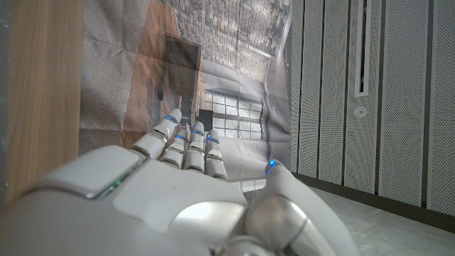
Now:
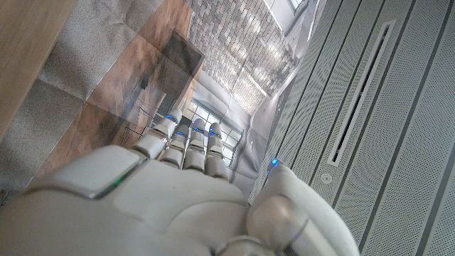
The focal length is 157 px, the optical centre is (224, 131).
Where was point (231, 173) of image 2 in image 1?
[265, 145]
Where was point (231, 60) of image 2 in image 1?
[225, 38]
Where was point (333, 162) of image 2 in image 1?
[362, 92]
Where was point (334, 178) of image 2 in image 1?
[369, 109]
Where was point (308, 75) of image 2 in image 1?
[301, 22]
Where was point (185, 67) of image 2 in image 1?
[188, 63]
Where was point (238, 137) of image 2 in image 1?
[260, 108]
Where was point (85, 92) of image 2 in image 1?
[119, 123]
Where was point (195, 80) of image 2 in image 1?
[201, 71]
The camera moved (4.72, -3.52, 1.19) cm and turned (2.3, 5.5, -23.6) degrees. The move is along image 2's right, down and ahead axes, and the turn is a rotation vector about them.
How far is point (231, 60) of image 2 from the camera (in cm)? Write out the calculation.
In image 1: (225, 38)
Lens distortion: small, but non-square pixels can throw off triangulation
Depth by eye ~ 62.2 cm
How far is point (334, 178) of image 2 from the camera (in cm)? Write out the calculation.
In image 1: (369, 109)
Lens distortion: small
Corrected for the turn = (369, 109) rotated by (-2.3, -5.5, 23.6) degrees = (340, 169)
Shift in y = 169 - 178 = -9 px, too small to triangulate
Depth by eye ~ 115.8 cm
